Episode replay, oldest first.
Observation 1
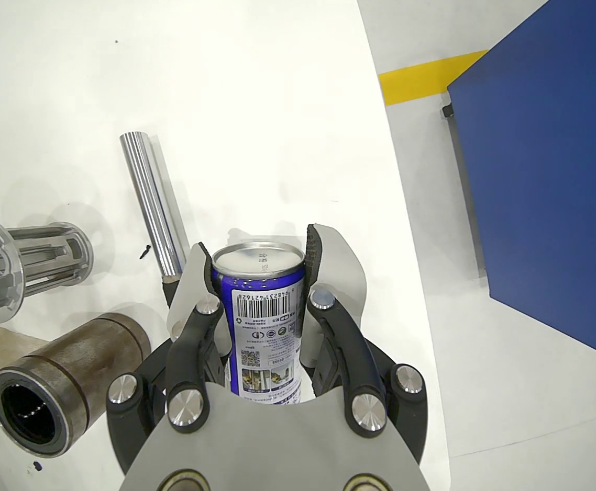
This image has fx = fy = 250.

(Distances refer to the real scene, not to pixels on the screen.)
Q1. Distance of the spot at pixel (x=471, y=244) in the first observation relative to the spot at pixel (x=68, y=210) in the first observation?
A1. 939mm

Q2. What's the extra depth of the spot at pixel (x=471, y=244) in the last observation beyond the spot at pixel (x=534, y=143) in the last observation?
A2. 331mm

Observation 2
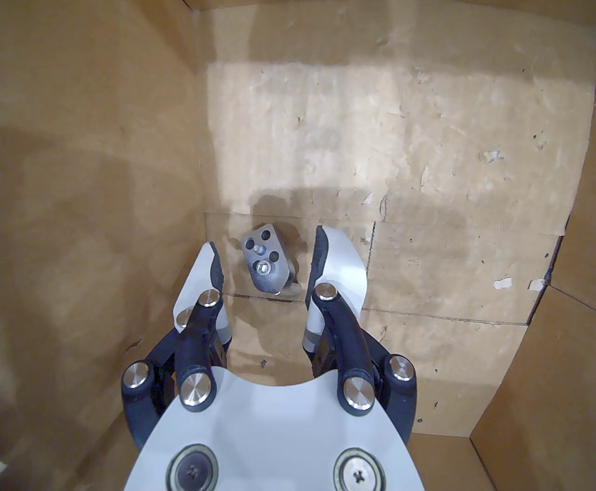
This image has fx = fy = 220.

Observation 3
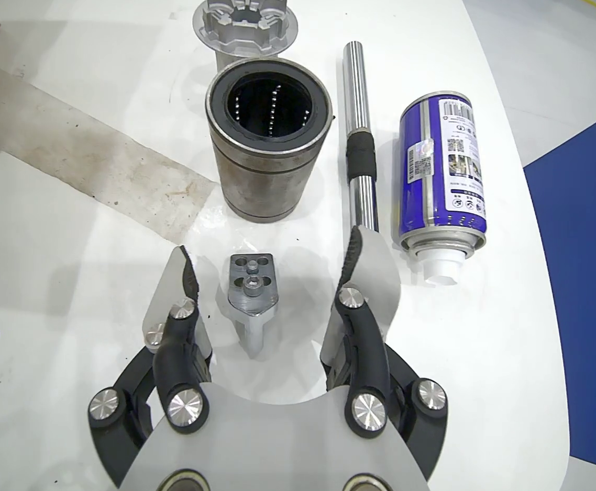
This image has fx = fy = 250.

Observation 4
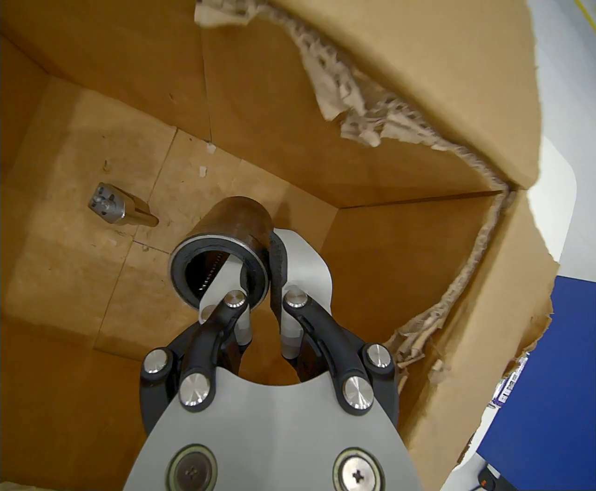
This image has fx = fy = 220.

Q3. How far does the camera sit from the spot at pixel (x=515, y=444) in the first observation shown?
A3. 848mm

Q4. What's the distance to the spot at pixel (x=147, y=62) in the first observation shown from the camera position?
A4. 138mm

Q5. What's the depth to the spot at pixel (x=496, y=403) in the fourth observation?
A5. 363mm

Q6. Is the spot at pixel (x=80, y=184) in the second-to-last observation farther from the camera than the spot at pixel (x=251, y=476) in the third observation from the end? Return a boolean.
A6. true

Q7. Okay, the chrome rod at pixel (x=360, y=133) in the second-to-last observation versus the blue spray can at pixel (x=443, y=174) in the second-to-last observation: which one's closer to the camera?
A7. the blue spray can

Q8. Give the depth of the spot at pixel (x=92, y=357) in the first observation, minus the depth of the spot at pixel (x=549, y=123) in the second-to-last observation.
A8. -1118mm

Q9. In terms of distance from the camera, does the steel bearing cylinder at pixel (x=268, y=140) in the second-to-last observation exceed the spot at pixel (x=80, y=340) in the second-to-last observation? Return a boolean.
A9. false

